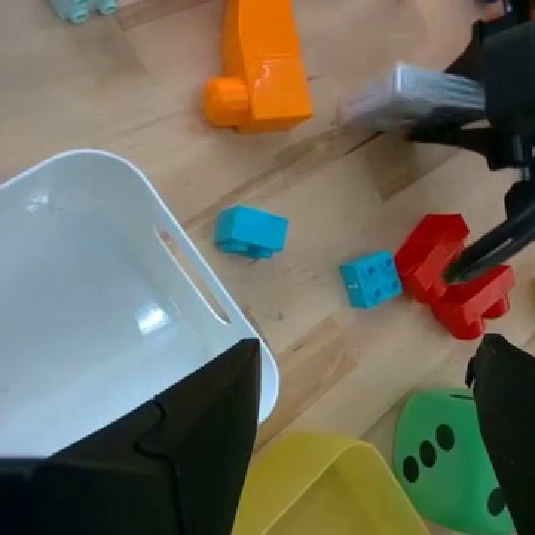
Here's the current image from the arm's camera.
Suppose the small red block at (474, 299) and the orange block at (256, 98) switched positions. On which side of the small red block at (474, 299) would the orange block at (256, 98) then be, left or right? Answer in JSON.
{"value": "right"}
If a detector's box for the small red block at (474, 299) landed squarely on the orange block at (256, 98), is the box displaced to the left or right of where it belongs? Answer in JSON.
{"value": "left"}
